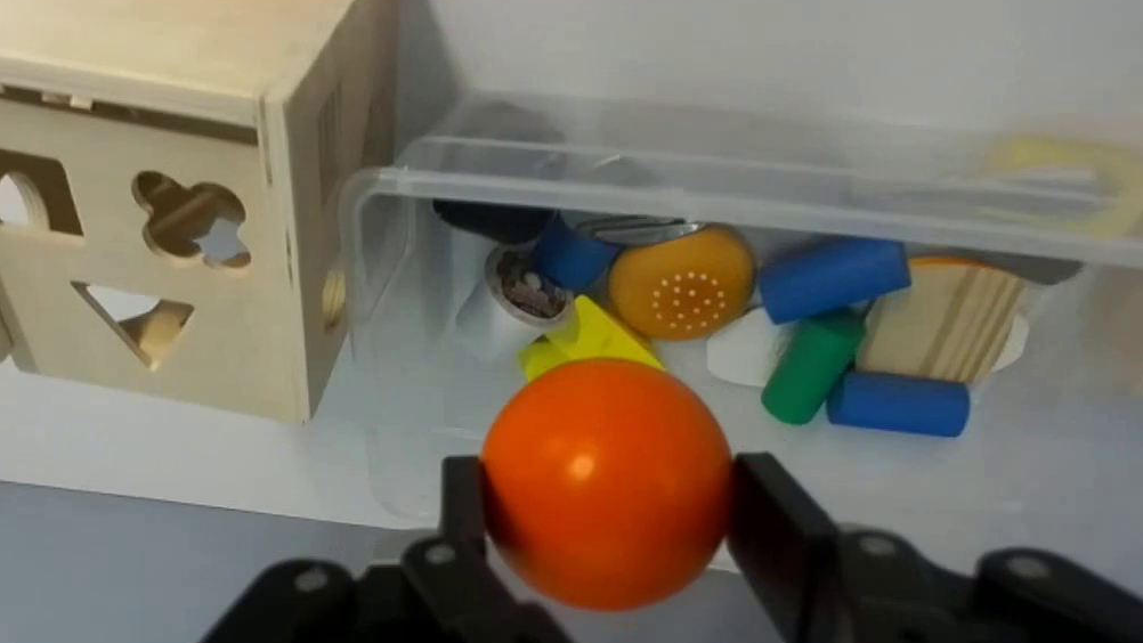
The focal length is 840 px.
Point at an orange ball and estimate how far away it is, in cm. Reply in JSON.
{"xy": [605, 454], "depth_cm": 15.2}
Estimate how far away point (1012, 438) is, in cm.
46.1
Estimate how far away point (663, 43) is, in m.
0.342
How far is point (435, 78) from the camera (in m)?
0.370
